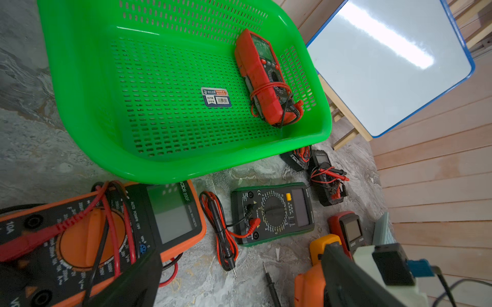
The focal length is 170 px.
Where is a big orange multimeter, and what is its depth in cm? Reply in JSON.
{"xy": [53, 270], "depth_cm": 12.2}
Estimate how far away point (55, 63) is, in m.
0.118
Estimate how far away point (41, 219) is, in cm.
13.1
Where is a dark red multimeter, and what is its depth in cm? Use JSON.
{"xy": [344, 223], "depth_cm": 35.7}
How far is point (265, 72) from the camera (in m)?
0.299
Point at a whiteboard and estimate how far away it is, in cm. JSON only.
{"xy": [388, 50], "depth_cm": 34.1}
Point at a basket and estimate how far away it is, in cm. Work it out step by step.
Pixel: (135, 54)
Edge pixels: (54, 91), (323, 91)
Apparent size = 323 - 54 = 269 px
True size: about 35.9 cm
Distance = focal length * true size / apparent size = 170 * 35.9 / 269 = 22.7 cm
